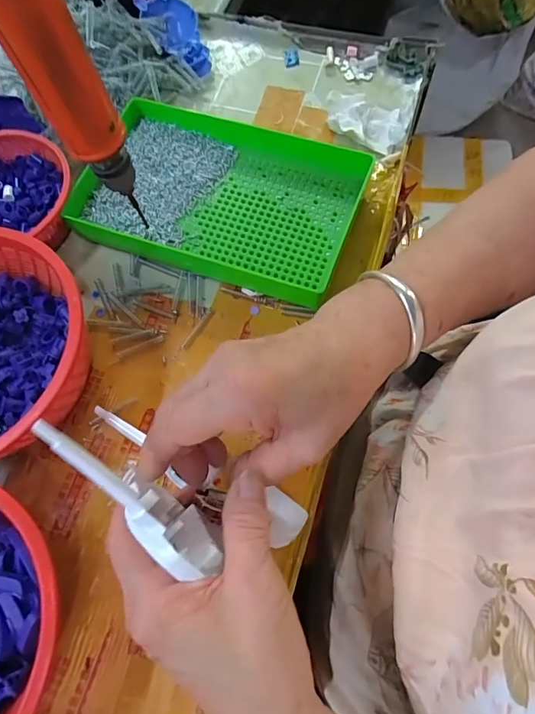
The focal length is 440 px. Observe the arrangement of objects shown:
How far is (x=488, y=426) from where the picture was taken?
0.22m

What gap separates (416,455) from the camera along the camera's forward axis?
26.0 centimetres

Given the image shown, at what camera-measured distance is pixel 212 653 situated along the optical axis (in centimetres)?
18.4

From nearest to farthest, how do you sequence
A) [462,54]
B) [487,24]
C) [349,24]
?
[487,24], [462,54], [349,24]

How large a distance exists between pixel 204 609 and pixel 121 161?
243 mm

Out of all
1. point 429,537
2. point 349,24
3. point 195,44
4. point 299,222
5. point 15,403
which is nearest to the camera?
point 429,537

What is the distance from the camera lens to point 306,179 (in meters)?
0.41

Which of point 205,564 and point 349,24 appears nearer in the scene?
point 205,564

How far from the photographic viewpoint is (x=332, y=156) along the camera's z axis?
0.40 metres

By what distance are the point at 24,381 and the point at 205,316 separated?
0.490ft

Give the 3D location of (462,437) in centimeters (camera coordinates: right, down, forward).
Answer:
(10.9, 4.5, 24.4)

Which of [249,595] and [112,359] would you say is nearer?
[249,595]

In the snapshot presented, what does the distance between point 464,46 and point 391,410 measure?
117.9 cm

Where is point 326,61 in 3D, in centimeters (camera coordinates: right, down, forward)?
(6.4, -31.6, 47.0)

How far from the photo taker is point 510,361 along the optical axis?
0.689 feet

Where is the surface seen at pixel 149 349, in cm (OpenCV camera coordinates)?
(-9.9, -0.6, 36.7)

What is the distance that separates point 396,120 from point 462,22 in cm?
87.8

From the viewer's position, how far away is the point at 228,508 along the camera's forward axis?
21.9 cm

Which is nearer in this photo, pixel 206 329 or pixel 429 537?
pixel 429 537

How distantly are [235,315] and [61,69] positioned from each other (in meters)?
0.21

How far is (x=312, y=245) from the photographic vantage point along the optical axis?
38.5cm

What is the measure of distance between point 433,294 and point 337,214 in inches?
6.78

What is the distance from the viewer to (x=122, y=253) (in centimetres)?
40.0
